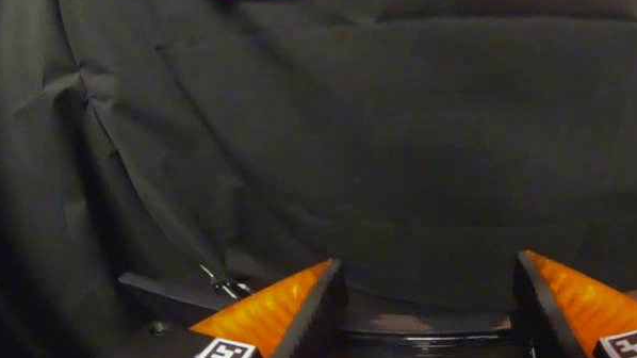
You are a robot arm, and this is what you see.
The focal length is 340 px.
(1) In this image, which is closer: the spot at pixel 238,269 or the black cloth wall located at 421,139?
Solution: black cloth wall located at 421,139
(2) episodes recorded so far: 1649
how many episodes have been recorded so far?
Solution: 1649 episodes have been recorded so far.
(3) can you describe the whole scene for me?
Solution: a dark, creased sheet of fabric fills most of the view. two orange and black gripper fingers with black-and-white markers reach in from the bottom, with a dark, shiny-edged thing low down between them. there's also a dark strip and a small shiny bit near the lower left.
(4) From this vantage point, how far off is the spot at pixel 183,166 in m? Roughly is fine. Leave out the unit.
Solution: 0.66
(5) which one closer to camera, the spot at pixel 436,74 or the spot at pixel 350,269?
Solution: spot at pixel 436,74
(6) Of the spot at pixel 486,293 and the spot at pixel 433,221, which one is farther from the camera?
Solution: spot at pixel 486,293
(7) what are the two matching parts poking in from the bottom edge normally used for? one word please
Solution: gripping
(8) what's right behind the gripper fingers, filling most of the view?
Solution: a dark, wrinkled cloth is behind the gripper fingers.
